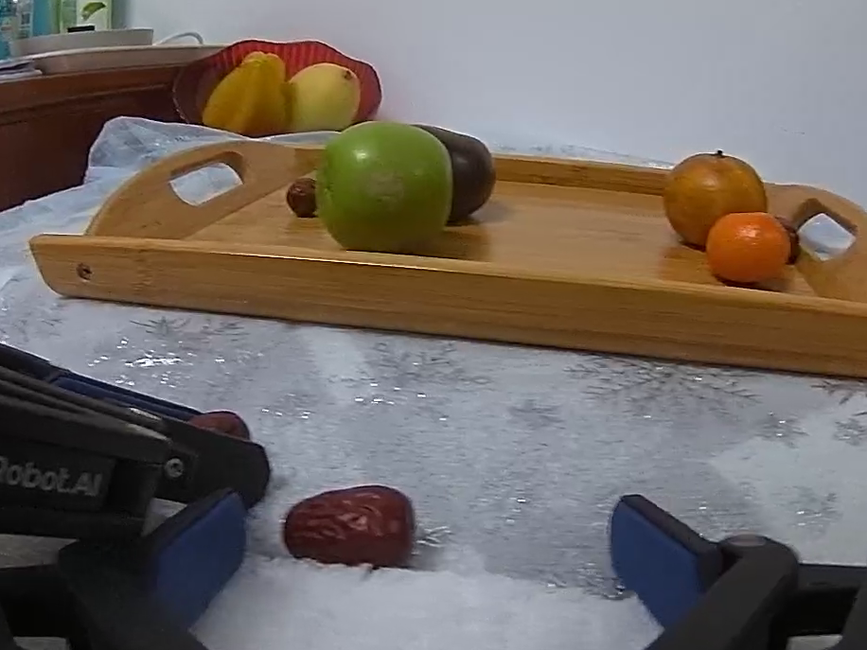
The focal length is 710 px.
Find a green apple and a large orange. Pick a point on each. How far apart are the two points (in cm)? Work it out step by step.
Green apple: at (381, 178), depth: about 26.8 cm
Large orange: at (708, 186), depth: about 30.9 cm
Offset across the image: about 15.0 cm
Depth offset = 30.9 - 26.8 = 4.1 cm
Straight-line distance = sqrt(offset across the image^2 + depth offset^2) = sqrt(15.0^2 + 4.1^2) = 15.6 cm
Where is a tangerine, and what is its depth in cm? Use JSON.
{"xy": [745, 246], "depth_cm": 26.9}
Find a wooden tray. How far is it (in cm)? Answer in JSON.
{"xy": [534, 289], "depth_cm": 23.2}
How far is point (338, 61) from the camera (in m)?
0.758
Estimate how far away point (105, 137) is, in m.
0.549
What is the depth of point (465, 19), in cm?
74.8
